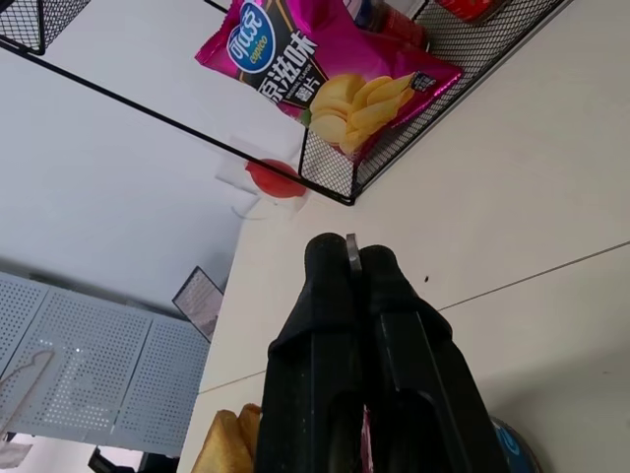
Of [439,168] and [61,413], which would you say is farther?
[61,413]

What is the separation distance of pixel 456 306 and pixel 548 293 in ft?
0.180

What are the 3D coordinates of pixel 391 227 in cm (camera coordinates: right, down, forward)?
(6.7, -0.8, 31.9)

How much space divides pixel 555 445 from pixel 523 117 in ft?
0.579

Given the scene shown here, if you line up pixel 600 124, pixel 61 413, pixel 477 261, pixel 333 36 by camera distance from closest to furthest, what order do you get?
pixel 600 124 < pixel 477 261 < pixel 333 36 < pixel 61 413

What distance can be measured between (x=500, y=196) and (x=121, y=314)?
147.3cm

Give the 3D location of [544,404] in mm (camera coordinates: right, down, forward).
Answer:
(98, 70, 160)

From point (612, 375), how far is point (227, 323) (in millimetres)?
609

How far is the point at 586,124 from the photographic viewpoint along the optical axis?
191 mm

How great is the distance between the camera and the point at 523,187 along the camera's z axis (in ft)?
0.697

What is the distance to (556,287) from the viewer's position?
17.4 centimetres

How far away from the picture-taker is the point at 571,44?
21.9 cm

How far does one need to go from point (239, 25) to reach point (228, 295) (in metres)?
0.540

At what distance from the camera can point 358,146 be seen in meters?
0.365

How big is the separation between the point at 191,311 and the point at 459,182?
1.100m

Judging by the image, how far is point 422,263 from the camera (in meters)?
0.266

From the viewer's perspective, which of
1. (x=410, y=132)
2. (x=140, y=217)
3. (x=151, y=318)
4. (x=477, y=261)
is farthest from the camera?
(x=151, y=318)

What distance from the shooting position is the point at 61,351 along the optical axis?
4.259 ft

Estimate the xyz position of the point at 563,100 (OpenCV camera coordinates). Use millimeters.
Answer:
(138, -74, 209)

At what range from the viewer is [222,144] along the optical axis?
13.93 inches

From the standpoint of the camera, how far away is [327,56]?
0.293m

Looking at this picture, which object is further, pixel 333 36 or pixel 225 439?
pixel 225 439

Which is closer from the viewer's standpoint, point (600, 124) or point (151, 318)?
point (600, 124)
